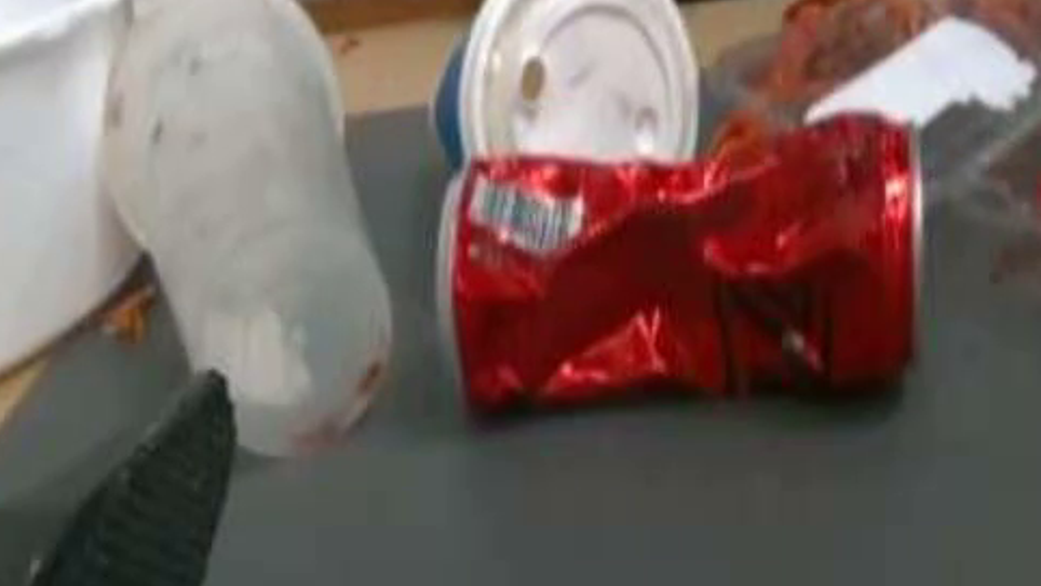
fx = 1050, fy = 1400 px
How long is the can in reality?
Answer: 12.4 cm.
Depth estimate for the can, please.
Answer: 29.7 cm.
